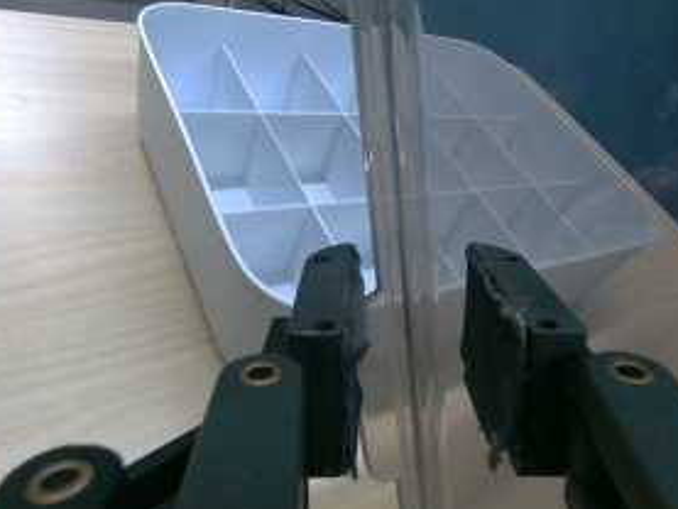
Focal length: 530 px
Give the depth of the lid near (x=635, y=140) relative to the camera. (Unit: cm) Tell me briefly.

The depth is 17.2 cm.

Relative to the camera, is the tray near (x=255, y=140) nearer than the surface at (x=1, y=223)?

no

Of the surface at (x=37, y=236) and the surface at (x=476, y=231), is the latter farther from the camera?

no

Compared with the surface at (x=632, y=219), is the surface at (x=206, y=314) farther from the camera?

yes

Would you say the surface at (x=640, y=280) sits under 30 cm away from the camera?

yes

Say the depth of the surface at (x=126, y=368). (Unit: cm) Tell me briefly.

25.3 cm or so.

